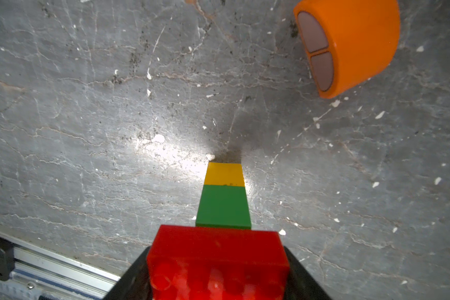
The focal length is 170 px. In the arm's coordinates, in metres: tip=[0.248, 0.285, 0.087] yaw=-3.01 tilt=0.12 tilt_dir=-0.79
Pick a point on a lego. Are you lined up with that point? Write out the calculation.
Lego: pixel (225, 268)
Going straight down, the gripper lands at: (219, 254)
Offset right in the picture ≈ 0.003 m
Offset up in the picture ≈ 0.010 m (as if seen from straight overhead; perspective puts the point's pixel below the landing spot)
Picture right, in the arm's axes = (cos(yaw), sin(yaw)) = (cos(-3.01), sin(-3.01)) = (-0.991, -0.131)
Picture up, in the arm's axes = (-sin(yaw), cos(yaw)) = (0.131, -0.991)
Move = offset right × picture right + offset up × picture up = 0.003 × (-0.991, -0.131) + 0.010 × (0.131, -0.991) = (-0.002, -0.010) m
Goal = tip + move = (0.248, 0.285) + (-0.002, -0.010) = (0.246, 0.275) m
Length of the move = √((-0.002)² + (-0.010)²) = 0.010 m
Lined up (within 0.02 m)? 0.010 < 0.02, so yes
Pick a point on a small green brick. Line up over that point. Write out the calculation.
Small green brick: pixel (223, 208)
Going straight down, the gripper lands at: (219, 254)
Offset right in the picture ≈ 0.001 m
Offset up in the picture ≈ 0.012 m
Picture right, in the arm's axes = (cos(yaw), sin(yaw)) = (cos(-3.01), sin(-3.01)) = (-0.991, -0.131)
Picture up, in the arm's axes = (-sin(yaw), cos(yaw)) = (0.131, -0.991)
Move = offset right × picture right + offset up × picture up = 0.001 × (-0.991, -0.131) + 0.012 × (0.131, -0.991) = (0.001, -0.012) m
Goal = tip + move = (0.248, 0.285) + (0.001, -0.012) = (0.249, 0.273) m
Length of the move = √(0.001² + (-0.012)²) = 0.012 m
Lined up before moving (within 0.02 m)? 0.012 < 0.02, so yes
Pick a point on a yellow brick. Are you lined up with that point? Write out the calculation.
Yellow brick: pixel (223, 173)
Going straight down, the gripper lands at: (219, 254)
Offset right in the picture ≈ -0.002 m
Offset up in the picture ≈ 0.015 m
Picture right, in the arm's axes = (cos(yaw), sin(yaw)) = (cos(-3.01), sin(-3.01)) = (-0.991, -0.131)
Picture up, in the arm's axes = (-sin(yaw), cos(yaw)) = (0.131, -0.991)
Move = offset right × picture right + offset up × picture up = -0.002 × (-0.991, -0.131) + 0.015 × (0.131, -0.991) = (0.004, -0.015) m
Goal = tip + move = (0.248, 0.285) + (0.004, -0.015) = (0.252, 0.270) m
Length of the move = √(0.004² + (-0.015)²) = 0.016 m
Lined up (within 0.02 m)? 0.016 < 0.02, so yes
